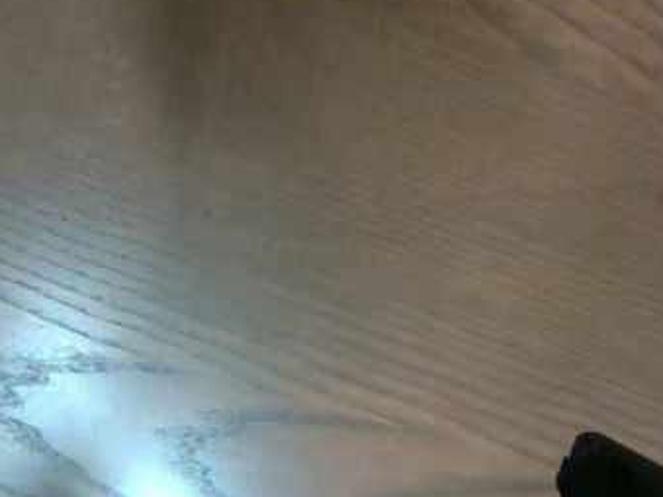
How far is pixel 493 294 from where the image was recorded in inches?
12.33

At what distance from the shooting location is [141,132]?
26.1 cm

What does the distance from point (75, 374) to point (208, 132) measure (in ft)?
0.400

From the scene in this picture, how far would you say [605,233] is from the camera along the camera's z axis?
32.3 cm

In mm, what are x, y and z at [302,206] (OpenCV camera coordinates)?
(-14, -19, 284)

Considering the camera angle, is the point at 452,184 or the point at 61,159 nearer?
the point at 61,159

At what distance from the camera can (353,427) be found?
12.05 inches

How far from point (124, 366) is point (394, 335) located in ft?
0.410

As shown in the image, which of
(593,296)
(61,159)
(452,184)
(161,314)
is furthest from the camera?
(593,296)

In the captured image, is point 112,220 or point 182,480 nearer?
point 112,220

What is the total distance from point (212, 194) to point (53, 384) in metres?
0.110

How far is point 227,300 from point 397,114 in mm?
112

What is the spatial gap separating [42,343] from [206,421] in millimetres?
82

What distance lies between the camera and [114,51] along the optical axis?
0.254 metres

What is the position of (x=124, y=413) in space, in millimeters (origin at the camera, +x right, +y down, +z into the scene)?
(-94, 75, 278)

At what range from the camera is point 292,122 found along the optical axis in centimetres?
27.7

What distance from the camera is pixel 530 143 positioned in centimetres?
30.6

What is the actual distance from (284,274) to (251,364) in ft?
0.145

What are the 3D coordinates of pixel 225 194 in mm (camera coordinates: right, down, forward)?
(-47, -23, 274)

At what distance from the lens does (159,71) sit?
259 millimetres

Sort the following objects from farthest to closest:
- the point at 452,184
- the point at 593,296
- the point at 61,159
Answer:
the point at 593,296, the point at 452,184, the point at 61,159

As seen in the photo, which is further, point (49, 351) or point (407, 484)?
point (407, 484)

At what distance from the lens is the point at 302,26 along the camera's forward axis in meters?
0.272
